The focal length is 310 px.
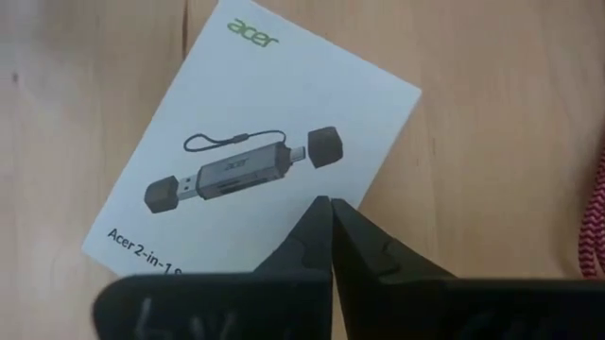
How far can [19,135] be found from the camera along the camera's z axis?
0.405ft

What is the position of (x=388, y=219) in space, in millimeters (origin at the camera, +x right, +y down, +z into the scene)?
(30, 17, 109)

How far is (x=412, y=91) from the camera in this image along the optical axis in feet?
0.358

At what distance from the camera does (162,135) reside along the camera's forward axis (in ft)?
0.378

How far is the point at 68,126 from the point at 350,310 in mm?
123

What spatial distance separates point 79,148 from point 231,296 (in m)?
0.116

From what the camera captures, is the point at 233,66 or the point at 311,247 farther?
the point at 233,66

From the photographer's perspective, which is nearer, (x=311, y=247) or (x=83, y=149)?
(x=311, y=247)

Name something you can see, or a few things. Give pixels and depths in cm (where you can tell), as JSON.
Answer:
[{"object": "red cord", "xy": [596, 222]}, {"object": "flat white box", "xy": [250, 170], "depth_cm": 11.2}]

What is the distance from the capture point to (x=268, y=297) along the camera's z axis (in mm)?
36

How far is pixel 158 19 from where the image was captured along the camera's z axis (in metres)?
0.119

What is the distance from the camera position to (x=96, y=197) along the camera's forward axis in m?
0.118

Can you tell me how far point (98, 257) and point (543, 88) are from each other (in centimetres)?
17.2

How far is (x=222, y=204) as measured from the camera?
11.3 centimetres

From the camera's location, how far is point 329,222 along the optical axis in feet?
0.288

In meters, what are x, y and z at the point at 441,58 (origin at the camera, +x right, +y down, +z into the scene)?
(0.049, -0.039, 0.108)

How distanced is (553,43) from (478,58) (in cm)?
2.4

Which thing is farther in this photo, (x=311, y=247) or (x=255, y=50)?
(x=255, y=50)
